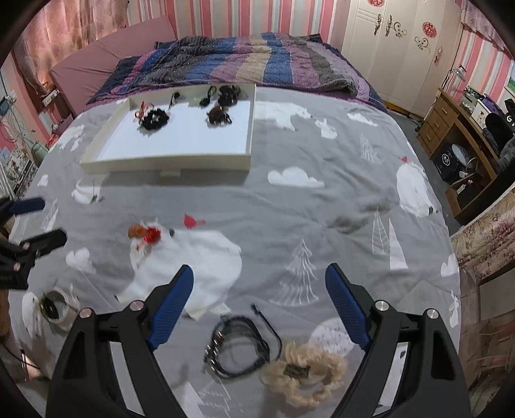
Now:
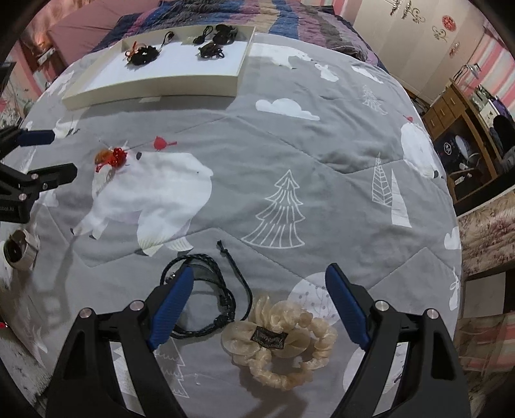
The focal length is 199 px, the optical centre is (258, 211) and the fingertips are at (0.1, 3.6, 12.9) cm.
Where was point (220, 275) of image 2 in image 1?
[256, 330]
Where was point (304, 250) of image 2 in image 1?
[319, 303]
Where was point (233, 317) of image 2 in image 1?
[268, 359]
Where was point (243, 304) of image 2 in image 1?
[275, 349]
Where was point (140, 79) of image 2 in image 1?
[159, 155]
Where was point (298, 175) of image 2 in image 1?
[310, 243]
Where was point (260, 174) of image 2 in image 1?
[279, 247]
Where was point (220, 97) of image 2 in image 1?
[236, 172]
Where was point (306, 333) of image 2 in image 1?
[324, 364]
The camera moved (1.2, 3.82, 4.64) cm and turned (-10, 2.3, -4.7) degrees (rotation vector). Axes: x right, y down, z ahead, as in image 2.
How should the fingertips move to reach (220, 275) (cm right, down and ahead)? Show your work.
Same point in image 1: (256, 330)
Lens distortion: significant, but it mostly cancels in the depth
Without the rotation = (256, 330) rotated by (10, -2.3, 4.7) degrees = (241, 286)
Shift in x = 241 − 220 = 21 px
Pixels from centre = 241 − 258 = -17 px
Depth = (focal length × move right − pixels from centre × move ahead) / shift = (199 × 1.2 − (-17) × 4.64) / 21 = (238.8 − (-78.88)) / 21 = 317.68 / 21 = 15.1 cm
Right of the camera ≈ -3.0 cm
Down from the camera ≈ 5.2 cm
Offset = (right, down, depth) − fingertips = (-3.0, 5.2, 15.1) − (0.1, 3.6, 12.9) = (-3.1, 1.6, 2.2) cm
Between the fingers? no
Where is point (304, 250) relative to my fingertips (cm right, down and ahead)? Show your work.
Same point in image 1: (319, 303)
Lens distortion: too large to triangulate
Depth ≈ 16.8 cm
Right of the camera ≈ 4.1 cm
Down from the camera ≈ 3.5 cm
Offset = (right, down, depth) − fingertips = (4.1, 3.5, 16.8) − (0.1, 3.6, 12.9) = (4.0, -0.1, 3.9) cm
Between the fingers? no
